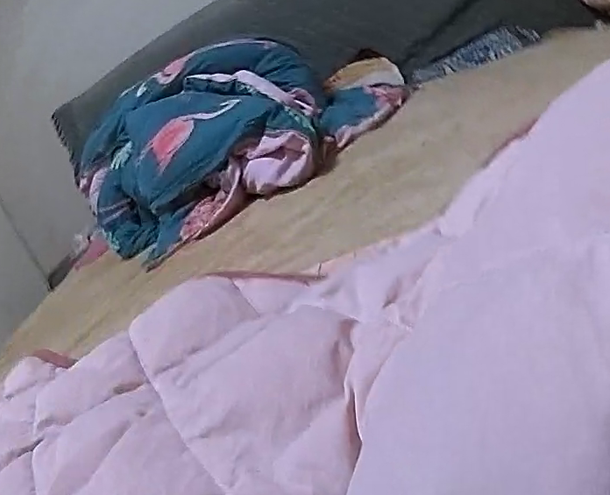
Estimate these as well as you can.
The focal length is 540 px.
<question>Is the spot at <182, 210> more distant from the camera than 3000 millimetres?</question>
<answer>no</answer>
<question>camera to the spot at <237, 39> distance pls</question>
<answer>1448 millimetres</answer>
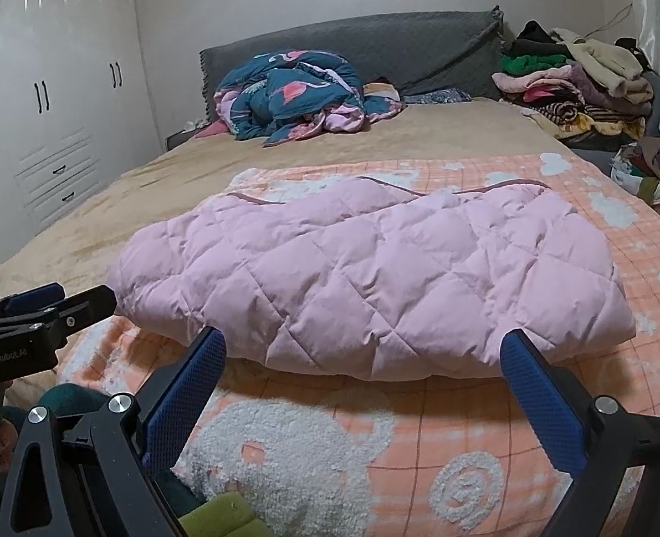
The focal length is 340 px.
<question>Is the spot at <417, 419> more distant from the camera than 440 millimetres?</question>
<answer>no</answer>
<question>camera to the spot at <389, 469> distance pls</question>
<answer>251 millimetres</answer>
